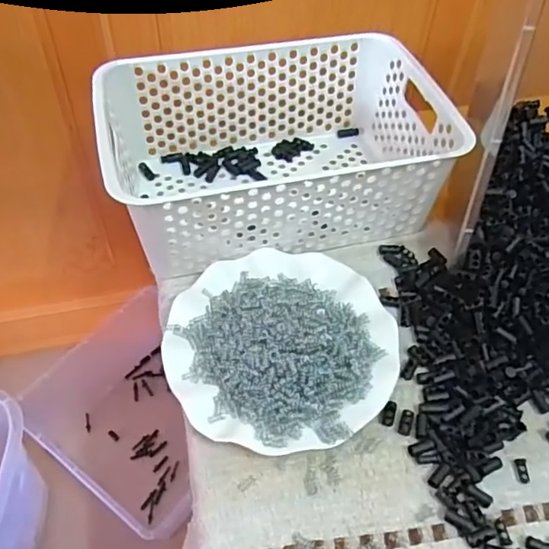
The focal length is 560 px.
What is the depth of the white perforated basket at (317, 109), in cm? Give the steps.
Opposite edges: (103, 183), (467, 123)
Actual size ≈ 35.3 cm
Size in pixels = sqrt((467 - 103)^2 + (183 - 123)^2) = 369 px
Depth = focal length * actual size / size in pixels = 560 * 35.3 / 369 = 53.6 cm
